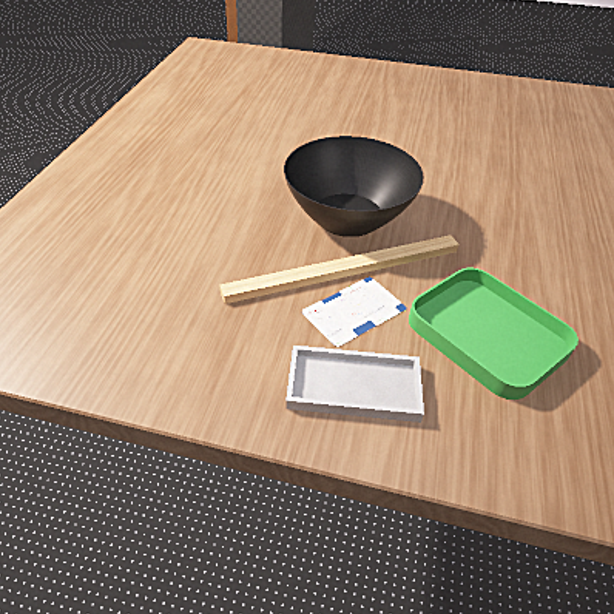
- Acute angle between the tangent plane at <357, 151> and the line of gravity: 25°
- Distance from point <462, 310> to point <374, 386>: 13cm
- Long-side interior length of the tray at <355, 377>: 10cm
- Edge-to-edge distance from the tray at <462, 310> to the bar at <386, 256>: 4cm
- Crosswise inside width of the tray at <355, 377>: 5cm
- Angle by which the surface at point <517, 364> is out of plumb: 90°
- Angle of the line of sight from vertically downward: 45°
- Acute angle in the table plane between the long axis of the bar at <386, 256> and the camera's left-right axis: 21°
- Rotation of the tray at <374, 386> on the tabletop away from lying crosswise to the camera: 5°
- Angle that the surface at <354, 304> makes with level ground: 0°
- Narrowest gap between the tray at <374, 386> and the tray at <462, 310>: 3cm
